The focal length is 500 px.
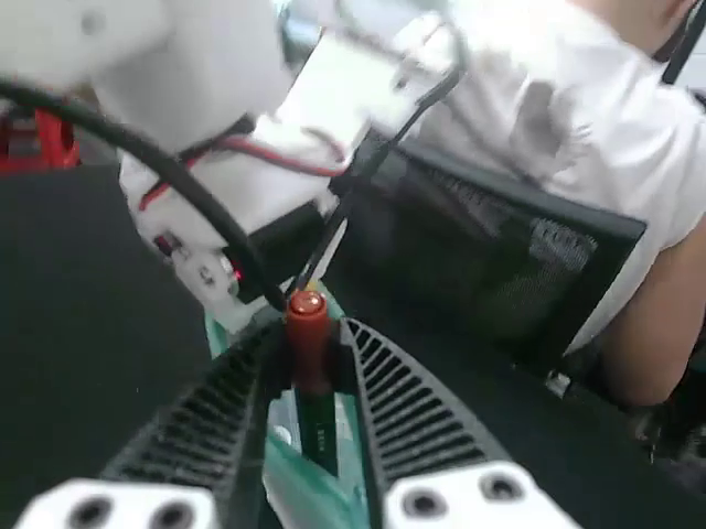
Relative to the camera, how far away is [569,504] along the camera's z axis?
394 mm

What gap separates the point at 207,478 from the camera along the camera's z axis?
0.08 m

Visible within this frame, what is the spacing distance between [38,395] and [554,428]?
1.390 feet

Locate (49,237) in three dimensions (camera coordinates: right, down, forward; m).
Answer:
(-0.299, -0.020, 0.507)

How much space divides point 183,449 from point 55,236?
504 mm

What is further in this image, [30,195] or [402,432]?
[30,195]

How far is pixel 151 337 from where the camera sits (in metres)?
0.42

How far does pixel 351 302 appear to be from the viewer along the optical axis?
1.798 feet

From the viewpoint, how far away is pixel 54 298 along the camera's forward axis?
43.3cm

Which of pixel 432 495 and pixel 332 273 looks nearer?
pixel 432 495

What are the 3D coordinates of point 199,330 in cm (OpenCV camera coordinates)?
(-12.9, 6.4, 44.0)

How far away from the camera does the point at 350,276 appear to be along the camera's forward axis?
0.59 meters

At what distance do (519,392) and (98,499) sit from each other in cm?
47.7

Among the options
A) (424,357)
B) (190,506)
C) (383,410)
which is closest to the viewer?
(190,506)

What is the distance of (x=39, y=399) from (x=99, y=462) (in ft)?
0.23

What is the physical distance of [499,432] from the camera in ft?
1.44

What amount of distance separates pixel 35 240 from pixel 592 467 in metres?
0.56

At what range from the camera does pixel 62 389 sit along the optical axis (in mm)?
356

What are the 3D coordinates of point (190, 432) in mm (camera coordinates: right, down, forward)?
(-28, 32, 91)

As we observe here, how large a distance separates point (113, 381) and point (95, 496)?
33.3cm

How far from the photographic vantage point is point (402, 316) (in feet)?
1.80

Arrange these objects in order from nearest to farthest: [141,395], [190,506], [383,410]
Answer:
1. [190,506]
2. [383,410]
3. [141,395]

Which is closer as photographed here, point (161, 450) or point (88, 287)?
point (161, 450)
